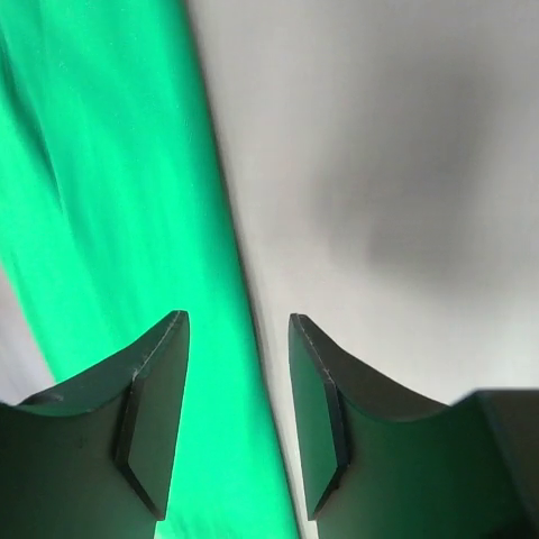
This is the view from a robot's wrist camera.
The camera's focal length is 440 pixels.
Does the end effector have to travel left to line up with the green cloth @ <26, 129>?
Yes
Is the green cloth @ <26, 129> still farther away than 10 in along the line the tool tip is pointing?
No
